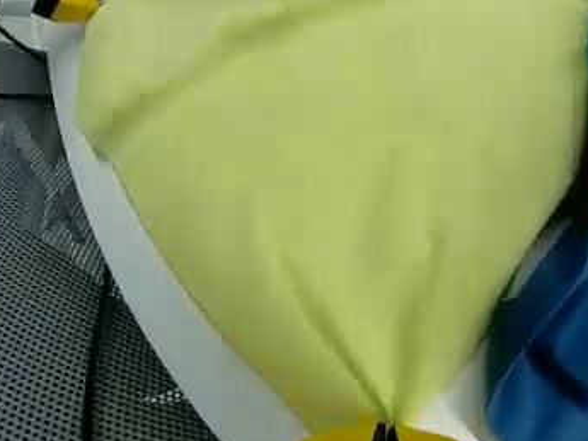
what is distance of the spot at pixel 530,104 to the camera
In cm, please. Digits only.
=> 12.4
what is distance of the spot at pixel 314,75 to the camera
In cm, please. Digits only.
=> 14.5
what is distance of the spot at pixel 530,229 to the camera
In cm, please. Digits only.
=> 11.5
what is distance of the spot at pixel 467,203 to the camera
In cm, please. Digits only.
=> 12.3
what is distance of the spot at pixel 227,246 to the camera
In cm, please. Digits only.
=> 13.8
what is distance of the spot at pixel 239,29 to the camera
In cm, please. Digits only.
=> 15.4
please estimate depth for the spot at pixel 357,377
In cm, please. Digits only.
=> 11.4
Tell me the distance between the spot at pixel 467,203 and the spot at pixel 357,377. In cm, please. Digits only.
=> 7.6
